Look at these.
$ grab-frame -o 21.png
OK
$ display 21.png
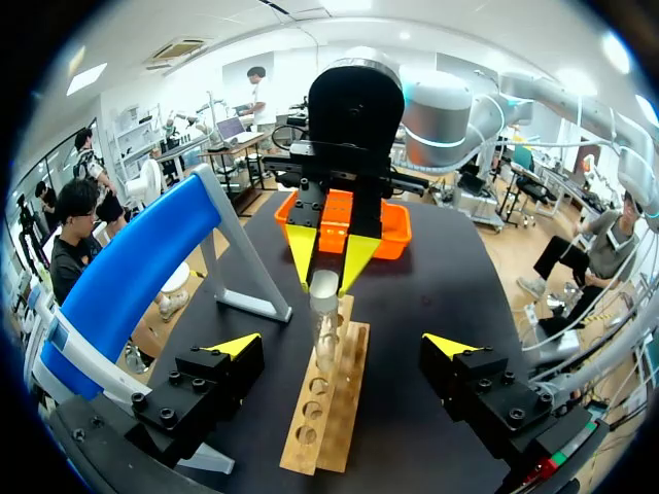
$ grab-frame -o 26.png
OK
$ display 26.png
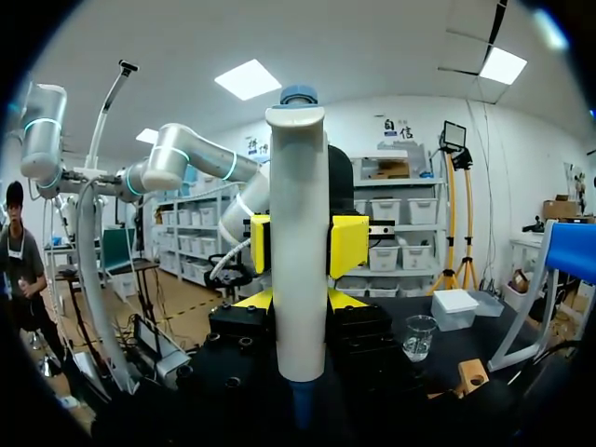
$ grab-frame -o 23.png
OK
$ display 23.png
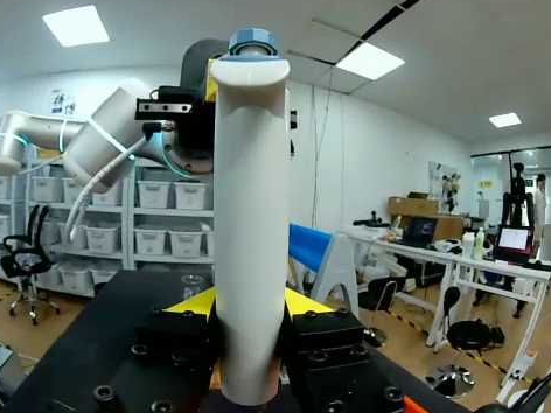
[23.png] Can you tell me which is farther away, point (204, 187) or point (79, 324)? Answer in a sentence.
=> Ranking point (204, 187) and point (79, 324) by depth, the farther comes out as point (204, 187).
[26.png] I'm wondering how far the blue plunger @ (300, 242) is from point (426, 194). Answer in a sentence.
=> distance from point (426, 194) to the blue plunger @ (300, 242) is roughly 229.1 centimetres
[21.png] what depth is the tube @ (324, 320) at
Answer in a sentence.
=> From the lens, the tube @ (324, 320) is about 14.3 centimetres away.
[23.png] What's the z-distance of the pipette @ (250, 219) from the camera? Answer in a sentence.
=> The distance between the camera and the pipette @ (250, 219) comes out to 7.5 centimetres.
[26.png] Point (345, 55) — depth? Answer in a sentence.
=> From the look of it, point (345, 55) is 144.6 centimetres from the camera.
